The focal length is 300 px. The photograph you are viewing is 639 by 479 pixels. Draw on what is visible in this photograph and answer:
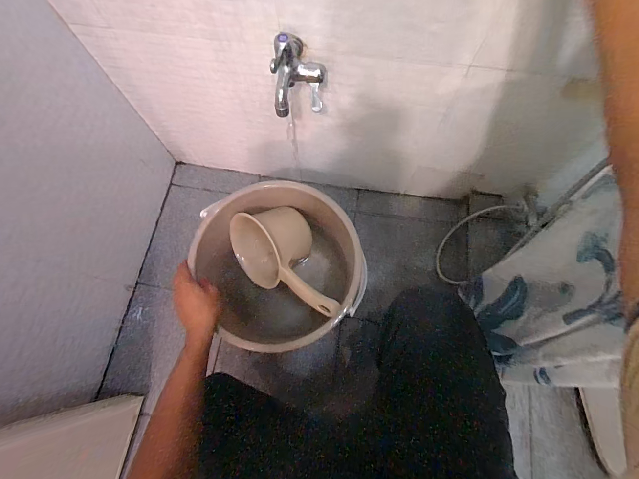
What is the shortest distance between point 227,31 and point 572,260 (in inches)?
23.47

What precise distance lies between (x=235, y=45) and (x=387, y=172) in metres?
0.436

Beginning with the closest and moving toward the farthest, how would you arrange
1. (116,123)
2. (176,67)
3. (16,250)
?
(16,250) < (176,67) < (116,123)

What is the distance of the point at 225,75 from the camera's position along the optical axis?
0.558 meters

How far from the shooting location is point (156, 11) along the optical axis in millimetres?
474

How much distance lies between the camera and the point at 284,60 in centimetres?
44.6

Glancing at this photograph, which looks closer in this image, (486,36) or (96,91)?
(486,36)

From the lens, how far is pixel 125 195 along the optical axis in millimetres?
692

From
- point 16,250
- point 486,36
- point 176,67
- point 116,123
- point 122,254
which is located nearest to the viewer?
point 486,36

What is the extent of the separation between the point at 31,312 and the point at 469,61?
2.687 feet

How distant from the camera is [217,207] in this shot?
544mm

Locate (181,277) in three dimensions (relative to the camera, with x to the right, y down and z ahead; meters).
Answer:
(-0.227, 0.062, 0.499)

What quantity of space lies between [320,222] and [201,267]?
0.958 feet

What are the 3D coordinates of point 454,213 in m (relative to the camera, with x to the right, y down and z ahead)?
(0.351, -0.067, 0.787)

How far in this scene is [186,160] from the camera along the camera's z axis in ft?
2.800

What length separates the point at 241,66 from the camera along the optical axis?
0.537m

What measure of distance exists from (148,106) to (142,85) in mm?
61

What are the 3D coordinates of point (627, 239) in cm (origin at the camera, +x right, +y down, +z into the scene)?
(25.5, 0.0, 25.1)

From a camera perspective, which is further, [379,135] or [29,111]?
[379,135]

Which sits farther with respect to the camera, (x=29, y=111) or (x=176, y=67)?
(x=176, y=67)

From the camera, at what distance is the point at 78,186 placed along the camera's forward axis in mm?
566

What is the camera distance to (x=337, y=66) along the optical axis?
1.662ft

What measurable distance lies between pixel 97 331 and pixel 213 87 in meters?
0.579
